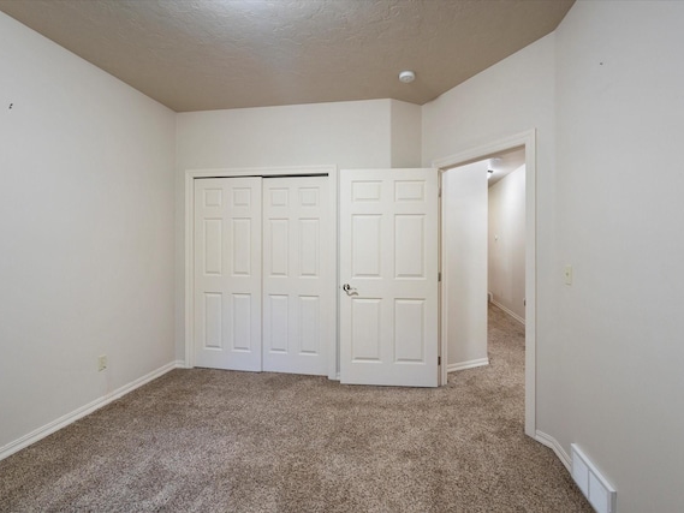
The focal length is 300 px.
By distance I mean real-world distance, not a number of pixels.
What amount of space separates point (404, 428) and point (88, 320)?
2.53 m

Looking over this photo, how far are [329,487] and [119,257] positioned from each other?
247 cm

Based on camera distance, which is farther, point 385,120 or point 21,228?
point 385,120

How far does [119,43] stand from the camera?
2137 mm

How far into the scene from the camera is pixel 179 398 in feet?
8.56

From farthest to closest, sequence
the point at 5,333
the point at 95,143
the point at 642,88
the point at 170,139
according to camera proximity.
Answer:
the point at 170,139
the point at 95,143
the point at 5,333
the point at 642,88

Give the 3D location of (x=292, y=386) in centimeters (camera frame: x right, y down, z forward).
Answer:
(-45, 120, 282)

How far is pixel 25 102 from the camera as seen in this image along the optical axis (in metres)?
2.01

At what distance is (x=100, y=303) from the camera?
2.51 meters

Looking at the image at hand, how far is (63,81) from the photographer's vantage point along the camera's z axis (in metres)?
2.22

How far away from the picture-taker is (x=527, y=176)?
6.75ft

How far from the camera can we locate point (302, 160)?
9.99 feet

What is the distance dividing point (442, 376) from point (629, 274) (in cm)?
187

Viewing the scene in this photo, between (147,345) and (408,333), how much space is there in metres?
2.48

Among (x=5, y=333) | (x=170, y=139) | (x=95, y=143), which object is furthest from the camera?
(x=170, y=139)

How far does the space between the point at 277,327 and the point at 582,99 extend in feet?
9.75

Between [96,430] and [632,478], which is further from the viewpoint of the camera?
[96,430]

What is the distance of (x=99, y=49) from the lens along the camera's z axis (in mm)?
2220

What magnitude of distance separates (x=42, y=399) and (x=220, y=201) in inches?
80.9

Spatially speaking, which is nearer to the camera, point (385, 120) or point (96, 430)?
point (96, 430)

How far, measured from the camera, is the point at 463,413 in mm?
2301

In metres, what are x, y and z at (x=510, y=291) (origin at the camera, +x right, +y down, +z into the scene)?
(3.16, 0.65, 5.59)

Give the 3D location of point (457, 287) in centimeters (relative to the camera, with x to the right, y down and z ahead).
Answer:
(123, 33, 319)
